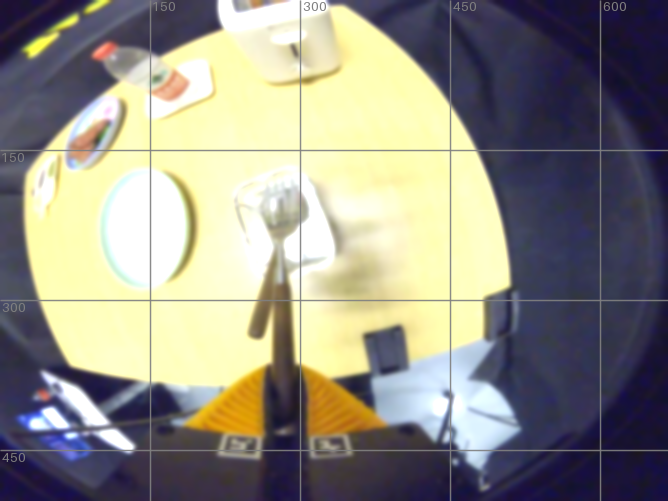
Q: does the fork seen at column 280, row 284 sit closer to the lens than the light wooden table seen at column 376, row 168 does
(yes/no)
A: Yes
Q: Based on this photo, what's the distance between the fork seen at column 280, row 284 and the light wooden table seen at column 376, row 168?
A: 23.3 cm
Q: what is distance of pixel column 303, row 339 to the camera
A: 32.2 cm
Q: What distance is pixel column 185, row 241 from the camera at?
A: 29.6 cm
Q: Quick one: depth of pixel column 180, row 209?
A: 30.6 cm
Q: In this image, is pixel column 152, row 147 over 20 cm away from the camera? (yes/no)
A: Yes
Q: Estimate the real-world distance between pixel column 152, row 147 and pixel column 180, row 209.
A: 16.3 cm
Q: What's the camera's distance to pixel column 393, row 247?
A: 31.0 cm
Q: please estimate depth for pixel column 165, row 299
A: 32.7 cm
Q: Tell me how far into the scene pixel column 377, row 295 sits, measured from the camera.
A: 31.4 cm
